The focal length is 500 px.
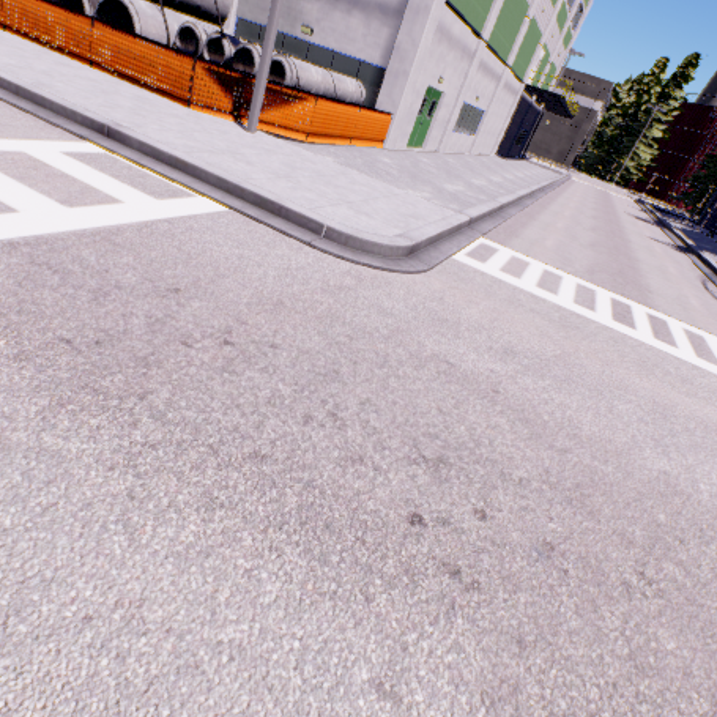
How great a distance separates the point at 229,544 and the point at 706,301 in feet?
50.1

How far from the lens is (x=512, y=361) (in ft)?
19.4

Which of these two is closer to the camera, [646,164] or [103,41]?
[103,41]

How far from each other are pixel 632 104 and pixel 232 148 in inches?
3224

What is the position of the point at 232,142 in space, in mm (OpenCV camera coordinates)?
(-2637, -4440, 10475)

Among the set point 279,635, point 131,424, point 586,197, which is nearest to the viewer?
point 279,635

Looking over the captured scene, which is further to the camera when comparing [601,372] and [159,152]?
[159,152]

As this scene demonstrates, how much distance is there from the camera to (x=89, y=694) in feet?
5.73

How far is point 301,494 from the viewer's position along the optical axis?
2987mm

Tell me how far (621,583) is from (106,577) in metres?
3.06

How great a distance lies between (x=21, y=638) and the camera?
5.96 ft

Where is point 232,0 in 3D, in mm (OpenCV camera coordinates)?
(-5081, -14173, 20398)

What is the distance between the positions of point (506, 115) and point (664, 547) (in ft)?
136

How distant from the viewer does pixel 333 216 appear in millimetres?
7883

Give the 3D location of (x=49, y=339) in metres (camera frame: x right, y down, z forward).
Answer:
(-2.18, -0.13, 3.42)

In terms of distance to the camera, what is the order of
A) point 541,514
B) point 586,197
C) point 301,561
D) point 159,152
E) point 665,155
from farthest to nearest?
1. point 665,155
2. point 586,197
3. point 159,152
4. point 541,514
5. point 301,561

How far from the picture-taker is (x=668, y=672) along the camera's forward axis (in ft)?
9.17

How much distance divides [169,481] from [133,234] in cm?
373

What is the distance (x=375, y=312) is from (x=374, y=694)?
4198mm

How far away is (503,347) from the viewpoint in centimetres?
621

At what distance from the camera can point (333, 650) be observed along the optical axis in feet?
7.30

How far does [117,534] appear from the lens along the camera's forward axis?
2331 mm
